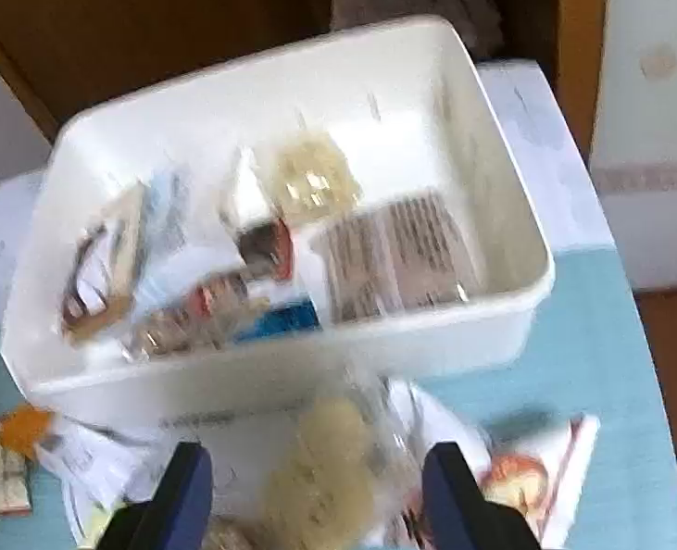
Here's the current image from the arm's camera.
How far into the scene is the white bin at pixel (315, 362), counting from the camera in inches?
It's roughly 10.9 inches from the lens.
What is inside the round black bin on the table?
The bin is white and rectangular; it holds wrapped packets.
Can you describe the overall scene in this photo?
A white plastic bin holding several small wrapped items sits on a table with a pale blue-green and whitish surface. More packages lie in front of it, near two dark gripper fingers at the bottom of the view. The picture is somewhat blurry, with brown wood and a pale wall behind the table.
What's the camera depth reading for the red packet at pixel (519, 475) in inches?
It's about 9.0 inches away.
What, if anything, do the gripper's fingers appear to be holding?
Possibly a clear package with pale, round contents between them; a firm grip isn't clear.
